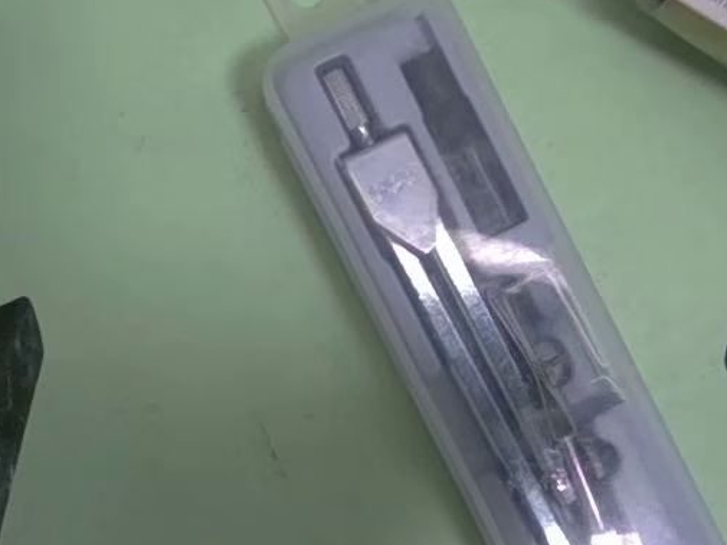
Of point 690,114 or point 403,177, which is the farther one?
point 690,114

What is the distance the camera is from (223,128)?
0.564 feet

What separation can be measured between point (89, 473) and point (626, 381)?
9.5 centimetres

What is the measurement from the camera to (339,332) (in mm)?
169

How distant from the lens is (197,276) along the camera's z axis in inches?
6.59

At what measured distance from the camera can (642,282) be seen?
6.97 inches

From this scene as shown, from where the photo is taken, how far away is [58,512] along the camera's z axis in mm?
158

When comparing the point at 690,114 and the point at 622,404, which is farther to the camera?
the point at 690,114

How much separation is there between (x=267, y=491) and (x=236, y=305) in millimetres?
34

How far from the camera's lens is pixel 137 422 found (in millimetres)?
162

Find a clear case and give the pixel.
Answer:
(500,340)

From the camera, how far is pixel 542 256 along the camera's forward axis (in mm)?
161

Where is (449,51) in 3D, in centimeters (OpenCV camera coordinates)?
(1.4, -3.7, 16.4)

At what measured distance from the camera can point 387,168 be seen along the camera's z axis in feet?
0.522

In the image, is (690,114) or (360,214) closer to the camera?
(360,214)

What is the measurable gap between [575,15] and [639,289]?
0.054m

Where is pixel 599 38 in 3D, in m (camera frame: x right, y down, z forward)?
(0.044, -0.044, 0.183)

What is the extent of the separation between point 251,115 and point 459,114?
3.9 cm
